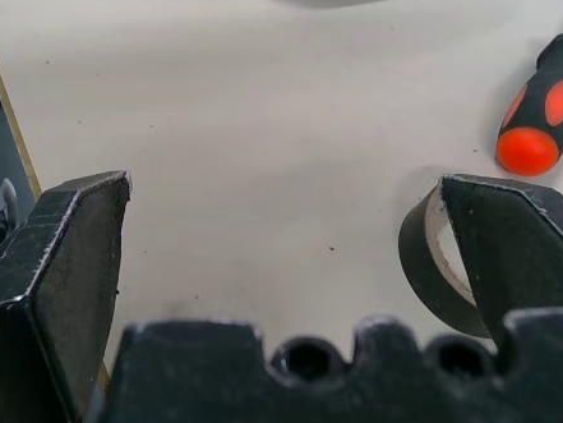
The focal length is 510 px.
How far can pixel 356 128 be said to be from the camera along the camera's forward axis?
0.197 metres

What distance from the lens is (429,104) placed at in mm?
215

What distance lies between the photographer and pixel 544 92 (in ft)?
0.713

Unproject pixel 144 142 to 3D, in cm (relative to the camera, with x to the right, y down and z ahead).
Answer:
(-4.6, -2.3, 16.6)

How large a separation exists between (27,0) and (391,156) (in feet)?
0.499

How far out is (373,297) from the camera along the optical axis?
0.162 metres

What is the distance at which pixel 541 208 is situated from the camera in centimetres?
7.6

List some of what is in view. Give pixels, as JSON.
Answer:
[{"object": "tape roll", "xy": [427, 258]}]

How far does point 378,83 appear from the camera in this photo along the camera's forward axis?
214mm

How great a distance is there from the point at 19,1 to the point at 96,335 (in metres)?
0.162

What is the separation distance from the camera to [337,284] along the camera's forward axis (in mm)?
160

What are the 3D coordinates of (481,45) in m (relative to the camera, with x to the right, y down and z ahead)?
(0.098, -0.081, 0.247)

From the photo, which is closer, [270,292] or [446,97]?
[270,292]

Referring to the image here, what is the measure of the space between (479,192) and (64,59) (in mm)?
149

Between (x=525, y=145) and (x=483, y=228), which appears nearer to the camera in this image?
(x=483, y=228)

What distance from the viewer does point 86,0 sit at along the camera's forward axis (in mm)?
191
